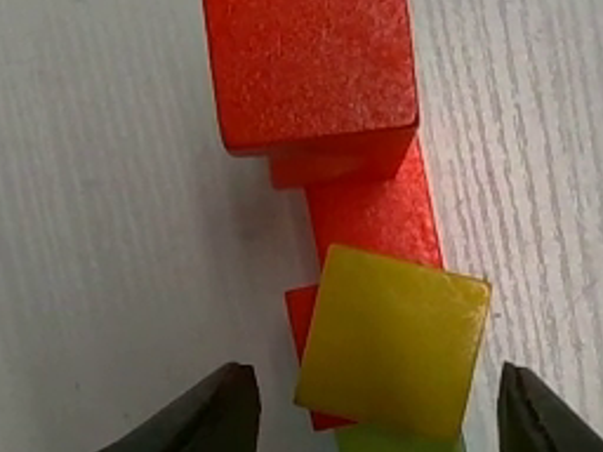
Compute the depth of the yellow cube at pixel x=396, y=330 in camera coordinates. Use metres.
About 0.137 metres.
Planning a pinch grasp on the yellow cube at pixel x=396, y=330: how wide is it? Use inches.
About 1.0 inches.
